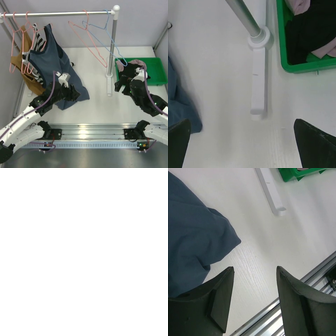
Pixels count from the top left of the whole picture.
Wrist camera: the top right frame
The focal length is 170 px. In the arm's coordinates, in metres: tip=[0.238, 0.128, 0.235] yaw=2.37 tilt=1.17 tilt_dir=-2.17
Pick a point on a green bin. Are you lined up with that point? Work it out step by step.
Green bin: pixel (326, 66)
Where the gripper would land, going straight down: (284, 135)
Error right in the image: about 0.087 m
Error up in the image: about 0.111 m
Image right, in the arm's axes = (cos(yaw), sin(yaw)) = (cos(2.37), sin(2.37)) = (-0.717, 0.697)
Image up, in the arm's axes = (-sin(yaw), cos(yaw)) = (-0.697, -0.717)
Move = error right * image right + error up * image up = 0.087 * (-0.717, 0.697) + 0.111 * (-0.697, -0.717) = (-0.140, -0.019) m
New position = tip + move = (0.238, 0.128) + (-0.140, -0.019) = (0.098, 0.109) m
Length of the move = sqrt((-0.140)^2 + (-0.019)^2) = 0.141 m
Lined up (within 0.02 m)? 0.141 >= 0.02, so no
